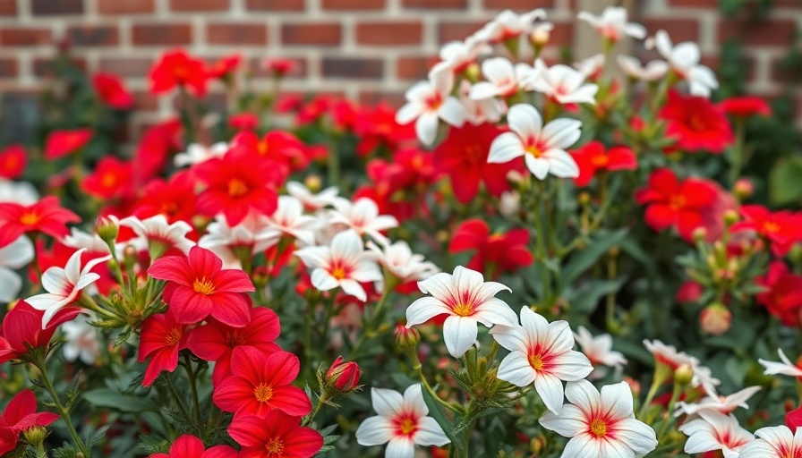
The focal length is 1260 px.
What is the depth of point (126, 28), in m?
3.941
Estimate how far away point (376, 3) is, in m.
3.703
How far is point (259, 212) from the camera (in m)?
2.267
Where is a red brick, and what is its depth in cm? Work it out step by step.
Pixel: (389, 33)
Endpoints: (356, 34), (422, 32)
Size in pixels = √((422 − 356)² + (34 − 32)²) = 66 px
True size ≈ 19.5 cm
Depth = focal length × true size ÷ size in pixels = 1260 × 19.5 ÷ 66 = 372.3 cm
